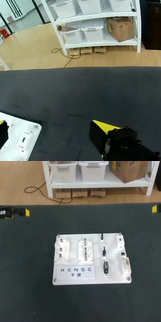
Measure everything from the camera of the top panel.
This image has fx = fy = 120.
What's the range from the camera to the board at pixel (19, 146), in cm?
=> 23 centimetres
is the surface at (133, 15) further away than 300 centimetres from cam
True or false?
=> false
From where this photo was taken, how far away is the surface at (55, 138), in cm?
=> 26 centimetres
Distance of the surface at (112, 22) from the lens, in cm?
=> 128 centimetres
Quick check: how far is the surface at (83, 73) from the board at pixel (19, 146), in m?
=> 0.29 metres
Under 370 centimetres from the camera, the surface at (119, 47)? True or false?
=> true
